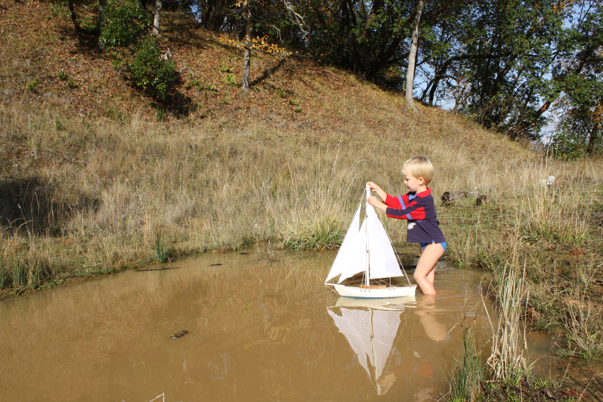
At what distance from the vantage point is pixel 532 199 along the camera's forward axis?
598cm

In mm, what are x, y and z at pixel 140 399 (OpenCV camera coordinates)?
(-1087, 1339, 2642)

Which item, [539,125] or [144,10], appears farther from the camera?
[539,125]

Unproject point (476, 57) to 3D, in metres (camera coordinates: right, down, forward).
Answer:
(11.11, -9.11, 25.85)

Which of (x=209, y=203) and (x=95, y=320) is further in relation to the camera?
(x=209, y=203)

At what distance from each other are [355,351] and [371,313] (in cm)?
80

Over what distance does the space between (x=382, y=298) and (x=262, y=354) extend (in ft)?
5.13

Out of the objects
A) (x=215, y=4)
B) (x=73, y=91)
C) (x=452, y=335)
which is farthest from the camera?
(x=215, y=4)

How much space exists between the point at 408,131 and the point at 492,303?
17.4 meters

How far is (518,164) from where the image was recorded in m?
16.0

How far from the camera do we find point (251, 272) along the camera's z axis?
544cm

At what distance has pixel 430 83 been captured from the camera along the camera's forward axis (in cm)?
3107

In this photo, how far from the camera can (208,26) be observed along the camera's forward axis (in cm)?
2391

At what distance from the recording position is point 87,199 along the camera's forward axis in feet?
29.0

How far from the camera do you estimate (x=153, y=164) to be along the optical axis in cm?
1084

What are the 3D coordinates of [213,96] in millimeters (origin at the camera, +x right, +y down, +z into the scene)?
(-3877, -4607, 17556)

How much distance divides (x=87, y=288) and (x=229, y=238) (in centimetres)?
237

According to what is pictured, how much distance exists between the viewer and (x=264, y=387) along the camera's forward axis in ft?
8.99

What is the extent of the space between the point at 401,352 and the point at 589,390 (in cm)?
122

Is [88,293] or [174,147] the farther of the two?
[174,147]

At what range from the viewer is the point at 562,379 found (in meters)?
2.48

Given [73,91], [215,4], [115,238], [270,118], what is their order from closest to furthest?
[115,238] → [73,91] → [270,118] → [215,4]

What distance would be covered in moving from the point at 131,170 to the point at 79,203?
1991 mm
